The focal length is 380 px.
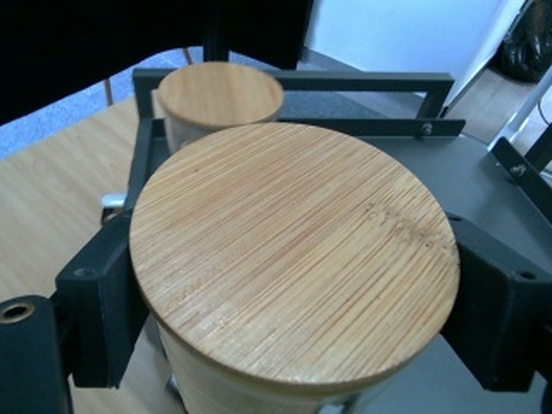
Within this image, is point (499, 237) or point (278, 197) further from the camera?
point (499, 237)

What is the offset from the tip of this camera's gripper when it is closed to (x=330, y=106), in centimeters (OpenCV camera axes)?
(23.8, -45.6, 157.8)

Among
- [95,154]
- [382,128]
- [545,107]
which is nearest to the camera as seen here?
[382,128]

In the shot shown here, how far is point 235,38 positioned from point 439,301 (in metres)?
1.516

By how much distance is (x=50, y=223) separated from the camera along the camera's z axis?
0.383 meters

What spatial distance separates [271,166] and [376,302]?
0.033 meters

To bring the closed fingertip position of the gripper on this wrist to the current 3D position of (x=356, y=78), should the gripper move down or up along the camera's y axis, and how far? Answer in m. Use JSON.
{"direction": "up", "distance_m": 0.106}

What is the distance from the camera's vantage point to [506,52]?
1974 mm

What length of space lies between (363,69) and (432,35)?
0.326m

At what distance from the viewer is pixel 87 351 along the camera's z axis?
0.064 meters

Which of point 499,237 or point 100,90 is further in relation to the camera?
point 100,90

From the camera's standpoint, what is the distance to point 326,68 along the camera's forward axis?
186.5 cm

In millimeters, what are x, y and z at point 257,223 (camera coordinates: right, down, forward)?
(-3, 3, 65)

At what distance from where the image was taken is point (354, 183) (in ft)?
0.243

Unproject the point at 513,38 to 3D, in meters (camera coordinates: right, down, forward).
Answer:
(1.186, -0.845, 1.958)

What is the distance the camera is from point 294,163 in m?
0.076

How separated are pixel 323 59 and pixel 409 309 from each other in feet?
6.401

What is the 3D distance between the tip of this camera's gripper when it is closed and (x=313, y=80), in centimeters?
20.7

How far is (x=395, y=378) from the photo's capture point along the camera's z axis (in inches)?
7.65

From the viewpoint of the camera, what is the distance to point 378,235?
0.216 feet

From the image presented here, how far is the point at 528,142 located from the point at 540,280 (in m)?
1.903

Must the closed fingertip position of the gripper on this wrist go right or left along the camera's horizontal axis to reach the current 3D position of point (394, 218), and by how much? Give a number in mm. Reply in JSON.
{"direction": "right", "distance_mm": 21}

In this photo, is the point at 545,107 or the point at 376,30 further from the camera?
the point at 545,107

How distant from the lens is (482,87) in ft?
6.313

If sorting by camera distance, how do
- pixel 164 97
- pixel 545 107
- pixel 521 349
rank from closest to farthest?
pixel 521 349
pixel 164 97
pixel 545 107

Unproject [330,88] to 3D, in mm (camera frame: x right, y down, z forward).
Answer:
(42, -93, 298)

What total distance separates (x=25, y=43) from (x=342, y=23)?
1276 millimetres
